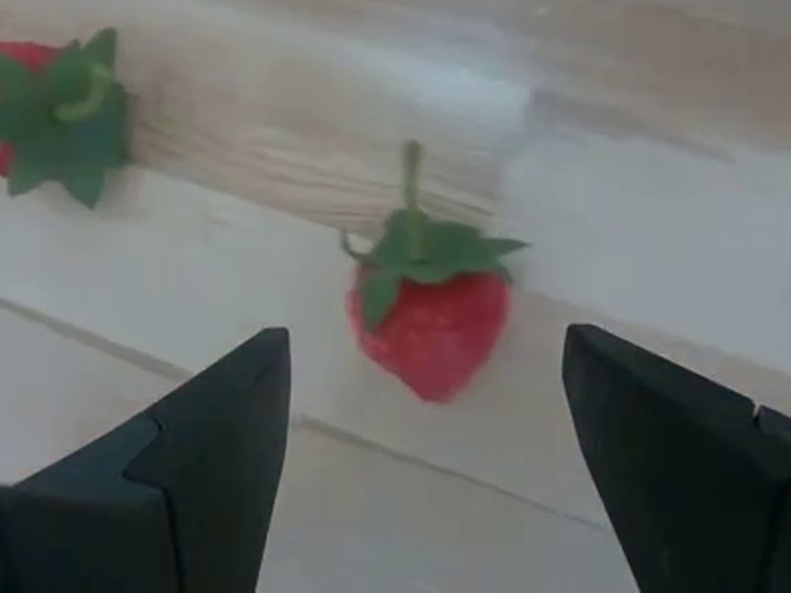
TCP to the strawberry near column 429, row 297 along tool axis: 26 millimetres
